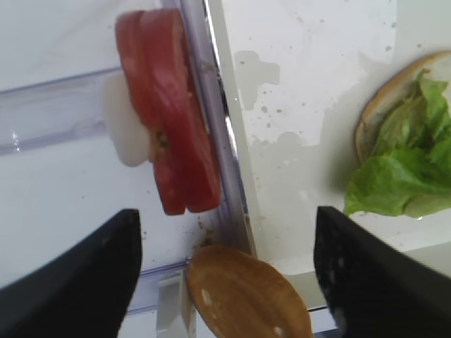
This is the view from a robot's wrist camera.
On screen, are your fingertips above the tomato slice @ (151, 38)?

No.

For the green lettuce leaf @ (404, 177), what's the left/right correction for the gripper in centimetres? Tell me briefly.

8.9 centimetres to the right or so.

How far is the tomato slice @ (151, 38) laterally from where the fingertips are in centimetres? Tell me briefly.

From here, 2.8 centimetres to the left.

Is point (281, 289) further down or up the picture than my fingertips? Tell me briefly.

Point (281, 289) is further down in the picture.

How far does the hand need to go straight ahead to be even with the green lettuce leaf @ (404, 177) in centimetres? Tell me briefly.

5.5 centimetres from the fingertips.

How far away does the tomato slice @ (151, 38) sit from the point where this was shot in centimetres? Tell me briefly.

Depth: 12.6 centimetres.

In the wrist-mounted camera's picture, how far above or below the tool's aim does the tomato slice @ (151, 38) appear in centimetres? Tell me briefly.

6.3 centimetres up in the wrist view.

